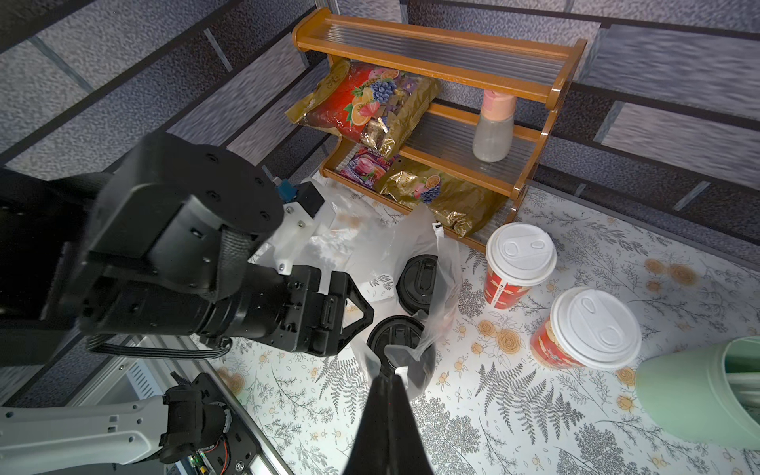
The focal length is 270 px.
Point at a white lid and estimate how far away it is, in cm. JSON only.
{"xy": [521, 253], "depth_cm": 36.2}
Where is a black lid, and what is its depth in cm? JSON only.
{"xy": [415, 284], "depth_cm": 36.7}
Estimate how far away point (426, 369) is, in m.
0.304
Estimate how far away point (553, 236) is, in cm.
55.4
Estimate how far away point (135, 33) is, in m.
0.411
